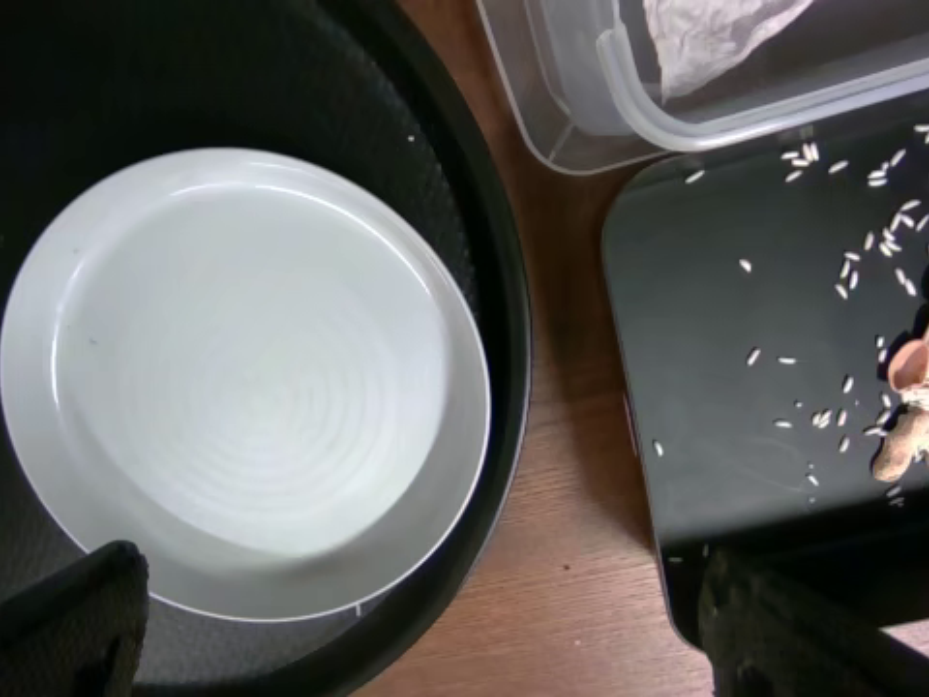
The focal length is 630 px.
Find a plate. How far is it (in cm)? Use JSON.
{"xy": [246, 388], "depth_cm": 25.4}
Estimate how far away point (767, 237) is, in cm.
23.6
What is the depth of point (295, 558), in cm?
27.1
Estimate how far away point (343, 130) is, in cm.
23.1
